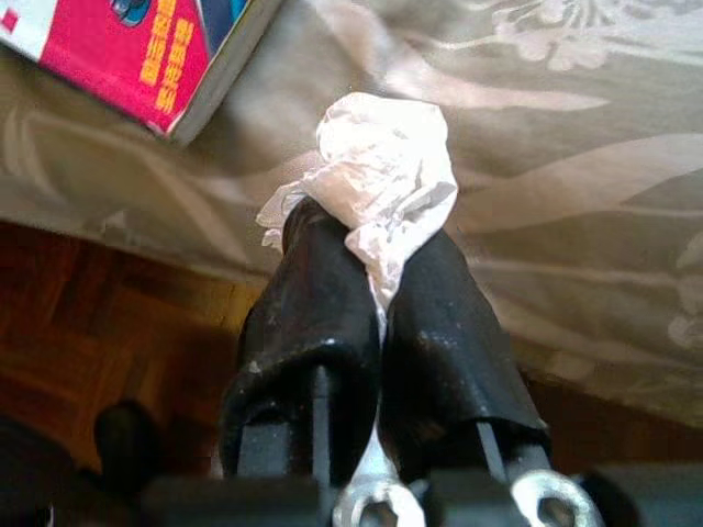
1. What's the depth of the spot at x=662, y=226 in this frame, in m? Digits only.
0.131
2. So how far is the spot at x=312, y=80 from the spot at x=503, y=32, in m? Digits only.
0.059
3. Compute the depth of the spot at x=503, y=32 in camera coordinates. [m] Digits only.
0.132
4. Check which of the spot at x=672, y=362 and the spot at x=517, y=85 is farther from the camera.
spot at x=672, y=362
